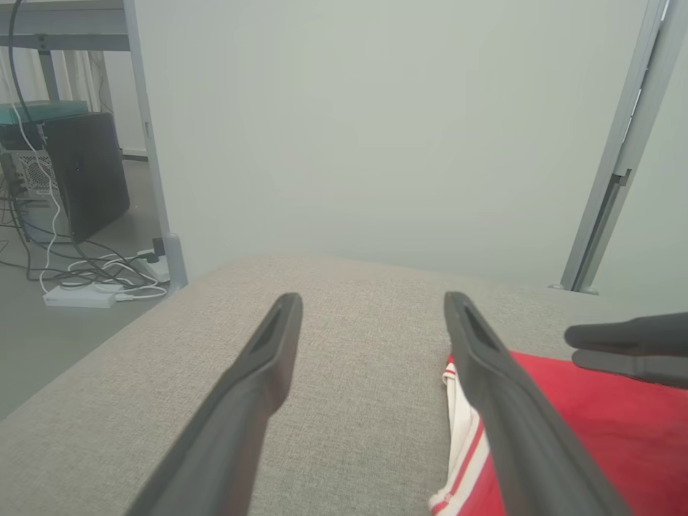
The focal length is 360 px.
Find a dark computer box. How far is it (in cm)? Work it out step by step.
Pixel: (83, 159)
Edge pixels: (52, 119), (72, 238)
Span in the image = √((72 − 52)² + (238 − 119)²) = 121 px
Physical span ≈ 40.7 cm
Distance from the camera = focal length × physical span / span in the image = 360 × 40.7 / 121 = 121.1 cm
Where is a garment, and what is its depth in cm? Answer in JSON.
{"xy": [685, 466], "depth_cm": 21.5}
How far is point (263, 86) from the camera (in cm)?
70.2
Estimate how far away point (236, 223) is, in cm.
84.6
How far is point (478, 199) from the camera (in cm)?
73.5
